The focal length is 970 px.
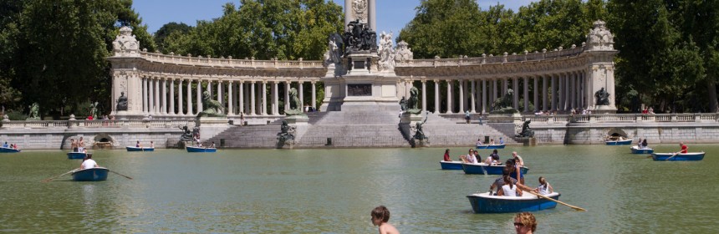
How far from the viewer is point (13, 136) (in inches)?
2712

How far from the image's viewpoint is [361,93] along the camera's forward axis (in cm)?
7494

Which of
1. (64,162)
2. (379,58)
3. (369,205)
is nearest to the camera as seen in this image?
(369,205)

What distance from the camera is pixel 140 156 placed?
55.6 metres

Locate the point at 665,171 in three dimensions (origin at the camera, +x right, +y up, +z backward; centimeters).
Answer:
(1229, -220, -3888)

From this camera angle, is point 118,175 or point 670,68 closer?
point 118,175

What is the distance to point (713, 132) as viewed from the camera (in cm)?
6744

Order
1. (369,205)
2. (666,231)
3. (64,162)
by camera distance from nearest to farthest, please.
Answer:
(666,231) → (369,205) → (64,162)

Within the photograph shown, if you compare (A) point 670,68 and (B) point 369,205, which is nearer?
(B) point 369,205

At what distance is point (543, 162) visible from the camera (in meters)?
45.1

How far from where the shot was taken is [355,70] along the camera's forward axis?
75312 mm

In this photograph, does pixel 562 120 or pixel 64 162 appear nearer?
pixel 64 162

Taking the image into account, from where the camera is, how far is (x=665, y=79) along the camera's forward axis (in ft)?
242

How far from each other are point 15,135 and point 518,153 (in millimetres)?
36636

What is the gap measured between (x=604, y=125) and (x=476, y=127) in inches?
359

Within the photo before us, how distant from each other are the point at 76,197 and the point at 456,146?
35.9 meters

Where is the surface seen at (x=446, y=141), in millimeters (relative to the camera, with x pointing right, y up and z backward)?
(5683, -1620, -63625)

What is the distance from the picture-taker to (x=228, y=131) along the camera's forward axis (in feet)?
222

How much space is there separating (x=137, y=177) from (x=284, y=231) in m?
16.7

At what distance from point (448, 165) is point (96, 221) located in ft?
61.4

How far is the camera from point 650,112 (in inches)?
2857

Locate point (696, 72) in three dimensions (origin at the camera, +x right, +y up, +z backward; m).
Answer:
(24.83, 3.30, -71.50)

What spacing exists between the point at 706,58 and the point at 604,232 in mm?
54797
